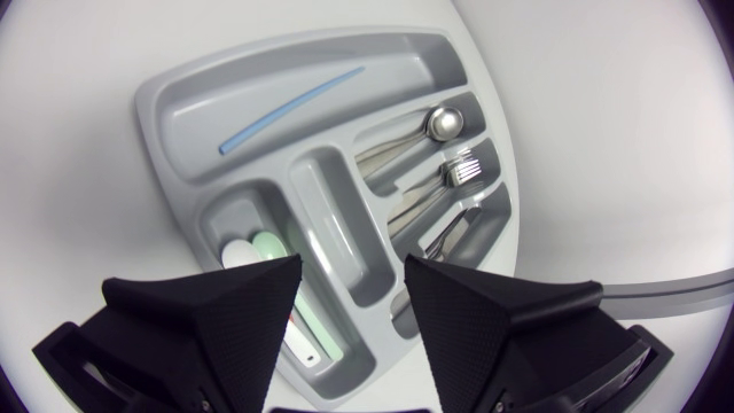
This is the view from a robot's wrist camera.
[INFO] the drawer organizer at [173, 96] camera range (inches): 5
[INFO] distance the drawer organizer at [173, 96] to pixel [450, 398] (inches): 9
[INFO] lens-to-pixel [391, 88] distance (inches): 11
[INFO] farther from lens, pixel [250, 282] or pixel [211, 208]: pixel [211, 208]
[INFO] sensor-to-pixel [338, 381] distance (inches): 7
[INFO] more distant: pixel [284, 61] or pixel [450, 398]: pixel [284, 61]
